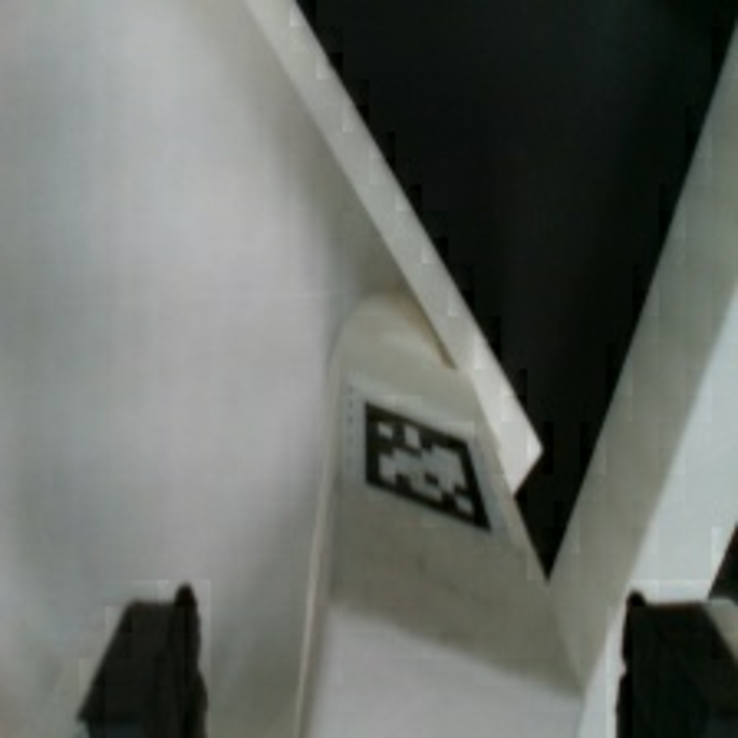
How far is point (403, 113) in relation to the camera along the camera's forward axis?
0.14m

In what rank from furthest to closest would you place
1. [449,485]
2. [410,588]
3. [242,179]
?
[242,179], [449,485], [410,588]

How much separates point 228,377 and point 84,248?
0.04m

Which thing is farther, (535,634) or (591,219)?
(591,219)

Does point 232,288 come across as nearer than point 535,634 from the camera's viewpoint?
No

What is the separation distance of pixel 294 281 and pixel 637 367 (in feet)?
0.32

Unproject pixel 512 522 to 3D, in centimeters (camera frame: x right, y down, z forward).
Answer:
(2.2, 1.4, 8.2)

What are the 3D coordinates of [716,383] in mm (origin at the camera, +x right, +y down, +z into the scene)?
(81, 3, 124)

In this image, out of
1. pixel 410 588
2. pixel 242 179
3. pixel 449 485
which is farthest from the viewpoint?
pixel 242 179

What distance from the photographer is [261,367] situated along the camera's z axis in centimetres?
14.5

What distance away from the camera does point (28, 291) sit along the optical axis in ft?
0.46

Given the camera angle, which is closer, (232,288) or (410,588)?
(410,588)

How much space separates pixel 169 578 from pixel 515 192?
118 millimetres

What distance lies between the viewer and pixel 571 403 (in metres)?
0.15

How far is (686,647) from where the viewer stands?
2.87 inches

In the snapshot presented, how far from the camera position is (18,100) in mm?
131

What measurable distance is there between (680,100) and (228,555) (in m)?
0.14

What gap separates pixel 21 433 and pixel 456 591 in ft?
0.44

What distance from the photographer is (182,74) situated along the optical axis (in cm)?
13.2

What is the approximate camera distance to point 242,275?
141 millimetres

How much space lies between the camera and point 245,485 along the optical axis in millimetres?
151

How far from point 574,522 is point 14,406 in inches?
6.35

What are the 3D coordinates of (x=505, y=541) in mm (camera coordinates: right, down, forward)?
(20, 15, 78)
